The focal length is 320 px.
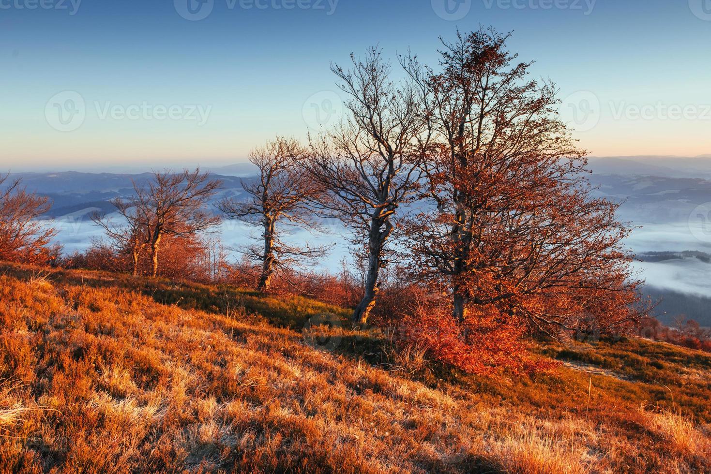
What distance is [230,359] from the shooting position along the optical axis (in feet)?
21.7

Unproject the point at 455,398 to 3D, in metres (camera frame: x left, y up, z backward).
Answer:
(-2.49, -4.03, -7.97)

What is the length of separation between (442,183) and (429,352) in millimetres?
5719

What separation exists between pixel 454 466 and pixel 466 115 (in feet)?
37.2

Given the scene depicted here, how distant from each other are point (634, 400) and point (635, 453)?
704cm

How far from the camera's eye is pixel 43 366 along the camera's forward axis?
15.5 feet

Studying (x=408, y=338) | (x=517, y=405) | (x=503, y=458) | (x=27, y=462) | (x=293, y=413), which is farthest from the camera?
(x=408, y=338)

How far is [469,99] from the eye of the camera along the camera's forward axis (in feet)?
38.5

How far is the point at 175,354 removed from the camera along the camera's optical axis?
20.5ft

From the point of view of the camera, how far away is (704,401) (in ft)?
36.5

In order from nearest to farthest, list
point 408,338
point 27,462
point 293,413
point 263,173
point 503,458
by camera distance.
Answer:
point 27,462 < point 503,458 < point 293,413 < point 408,338 < point 263,173

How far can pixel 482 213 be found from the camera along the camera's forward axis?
11750 mm

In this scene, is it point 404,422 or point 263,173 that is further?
point 263,173

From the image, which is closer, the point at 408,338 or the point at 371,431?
the point at 371,431

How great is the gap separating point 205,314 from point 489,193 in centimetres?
1023

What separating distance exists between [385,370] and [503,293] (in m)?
5.37

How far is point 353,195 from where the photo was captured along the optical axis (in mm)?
14633

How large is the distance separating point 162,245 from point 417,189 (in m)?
34.9

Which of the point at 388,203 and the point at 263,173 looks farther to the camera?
the point at 263,173

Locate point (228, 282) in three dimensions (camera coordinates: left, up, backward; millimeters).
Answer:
(14182, -5042, -35688)

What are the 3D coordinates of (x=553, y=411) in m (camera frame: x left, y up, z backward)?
(-5.08, -4.48, -8.23)

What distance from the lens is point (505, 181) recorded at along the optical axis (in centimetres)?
1096

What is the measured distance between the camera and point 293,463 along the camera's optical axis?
3680 mm
